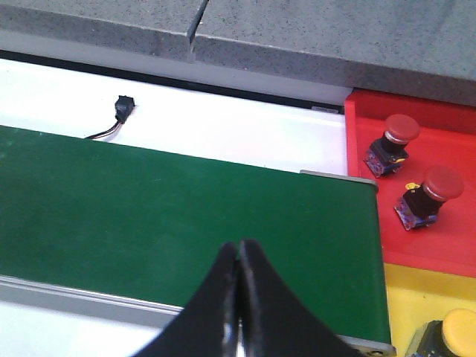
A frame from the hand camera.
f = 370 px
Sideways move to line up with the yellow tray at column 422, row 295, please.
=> 18.1 centimeters right, more or less.
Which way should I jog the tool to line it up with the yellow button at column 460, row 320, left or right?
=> Right, that's it.
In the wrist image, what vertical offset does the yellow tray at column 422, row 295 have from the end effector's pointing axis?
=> Roughly 17.5 centimeters down.
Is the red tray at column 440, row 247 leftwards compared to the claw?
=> no
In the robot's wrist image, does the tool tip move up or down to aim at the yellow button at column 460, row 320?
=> Down, toward the yellow button at column 460, row 320.
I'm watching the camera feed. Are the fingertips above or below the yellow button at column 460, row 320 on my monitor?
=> The fingertips appear above the yellow button at column 460, row 320 in the photo.
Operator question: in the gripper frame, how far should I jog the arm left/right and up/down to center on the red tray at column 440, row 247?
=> Shift 21.7 centimeters right and 14.8 centimeters down.
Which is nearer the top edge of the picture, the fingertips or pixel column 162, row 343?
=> The fingertips are nearer the top of the picture than pixel column 162, row 343.
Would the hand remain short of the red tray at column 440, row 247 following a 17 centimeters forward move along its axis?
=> yes
